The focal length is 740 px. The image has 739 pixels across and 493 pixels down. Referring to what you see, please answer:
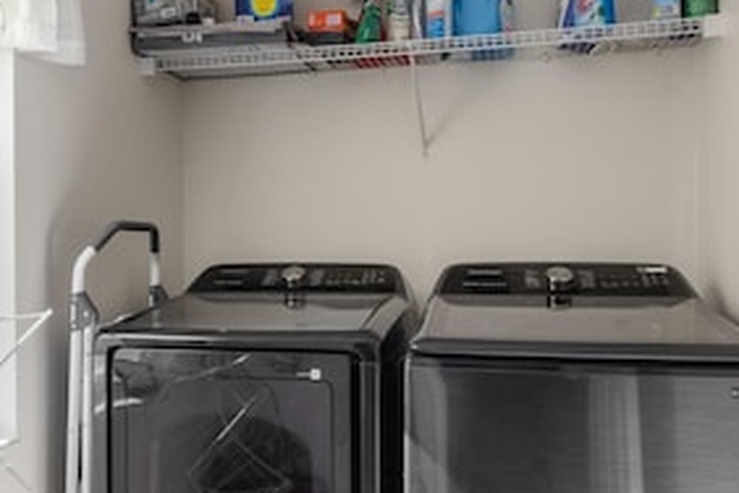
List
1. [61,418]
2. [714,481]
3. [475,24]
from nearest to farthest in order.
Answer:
[714,481]
[61,418]
[475,24]

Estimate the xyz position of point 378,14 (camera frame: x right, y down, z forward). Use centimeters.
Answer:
(2, -70, 227)

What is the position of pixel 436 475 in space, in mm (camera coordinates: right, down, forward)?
(136, 488, 1558)

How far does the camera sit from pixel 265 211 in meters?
2.60

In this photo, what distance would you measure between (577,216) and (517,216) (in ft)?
0.62

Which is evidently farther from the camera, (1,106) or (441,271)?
(441,271)

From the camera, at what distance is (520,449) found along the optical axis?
1533mm

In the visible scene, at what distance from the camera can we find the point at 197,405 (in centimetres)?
170

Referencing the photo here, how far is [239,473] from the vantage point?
5.52 feet

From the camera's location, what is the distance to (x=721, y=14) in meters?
2.04

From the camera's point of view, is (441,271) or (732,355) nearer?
(732,355)

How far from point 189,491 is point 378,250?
1.11m

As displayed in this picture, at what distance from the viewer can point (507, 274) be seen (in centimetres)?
226

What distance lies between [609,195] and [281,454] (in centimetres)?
139

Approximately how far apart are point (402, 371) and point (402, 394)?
6 centimetres

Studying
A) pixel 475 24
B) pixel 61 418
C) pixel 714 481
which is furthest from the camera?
pixel 475 24

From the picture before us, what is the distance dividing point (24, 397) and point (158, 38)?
3.66 ft

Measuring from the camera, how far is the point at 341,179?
257cm

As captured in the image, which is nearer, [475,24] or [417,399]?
[417,399]

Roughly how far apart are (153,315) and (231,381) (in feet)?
1.24

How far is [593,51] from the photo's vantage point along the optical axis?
7.77 feet

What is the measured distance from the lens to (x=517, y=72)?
8.15 ft

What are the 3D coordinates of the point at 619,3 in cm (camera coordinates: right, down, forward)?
(78, -76, 243)
